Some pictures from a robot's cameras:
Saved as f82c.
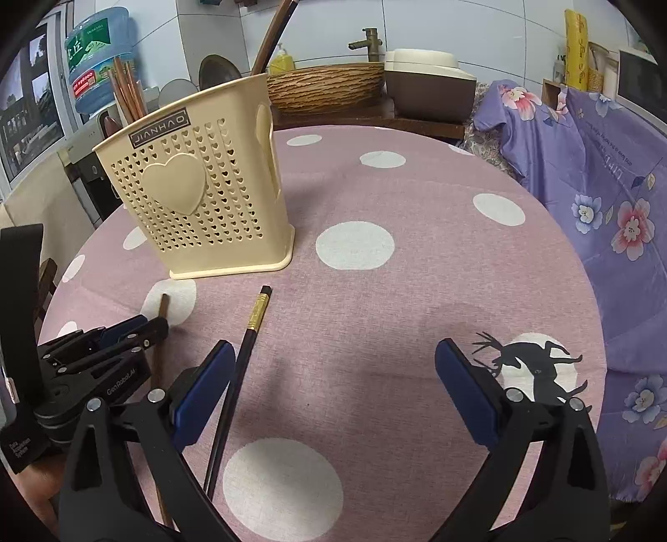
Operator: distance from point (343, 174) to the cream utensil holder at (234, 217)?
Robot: 19.8 centimetres
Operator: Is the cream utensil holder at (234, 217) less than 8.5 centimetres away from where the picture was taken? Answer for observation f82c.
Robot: no
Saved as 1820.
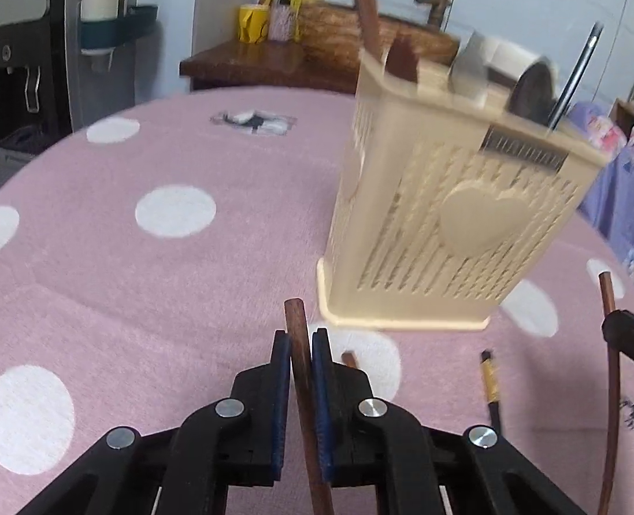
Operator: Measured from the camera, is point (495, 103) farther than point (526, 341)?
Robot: no
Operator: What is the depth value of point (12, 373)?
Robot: 14.6 centimetres
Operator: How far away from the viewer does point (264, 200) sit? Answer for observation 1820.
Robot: 30.9 centimetres
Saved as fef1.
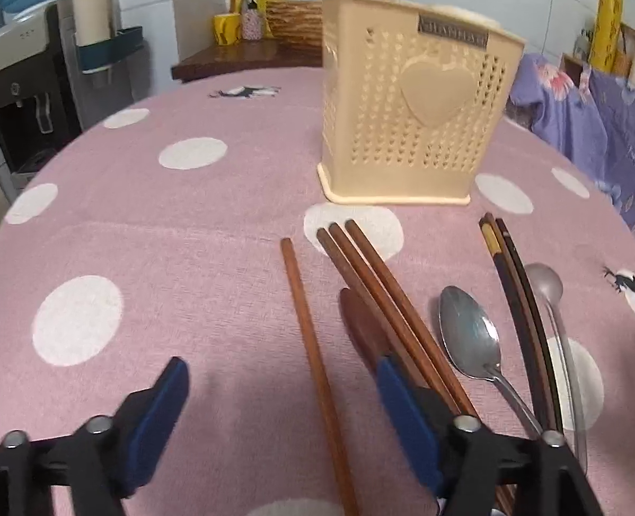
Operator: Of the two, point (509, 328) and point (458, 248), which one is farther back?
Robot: point (458, 248)
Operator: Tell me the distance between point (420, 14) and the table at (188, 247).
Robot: 21.0 centimetres
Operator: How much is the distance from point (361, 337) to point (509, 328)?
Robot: 10.2 centimetres
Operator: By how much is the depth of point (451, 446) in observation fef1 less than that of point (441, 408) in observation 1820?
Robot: 12.5 centimetres
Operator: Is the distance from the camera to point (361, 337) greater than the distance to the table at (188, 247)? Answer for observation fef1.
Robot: no
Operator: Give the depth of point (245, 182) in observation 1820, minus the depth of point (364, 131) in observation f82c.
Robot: -13.9 centimetres
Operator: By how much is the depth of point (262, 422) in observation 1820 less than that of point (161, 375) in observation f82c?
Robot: 7.9 centimetres
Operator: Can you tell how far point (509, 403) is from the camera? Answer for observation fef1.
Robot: 14.2 centimetres
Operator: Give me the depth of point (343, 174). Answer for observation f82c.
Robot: 33.1 centimetres
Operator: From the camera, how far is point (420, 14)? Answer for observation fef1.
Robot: 14.4 centimetres
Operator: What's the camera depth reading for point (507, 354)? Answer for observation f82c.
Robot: 14.0 centimetres
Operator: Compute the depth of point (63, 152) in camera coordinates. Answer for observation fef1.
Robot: 30.8 centimetres
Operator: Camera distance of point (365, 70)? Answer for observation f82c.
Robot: 52.7 centimetres
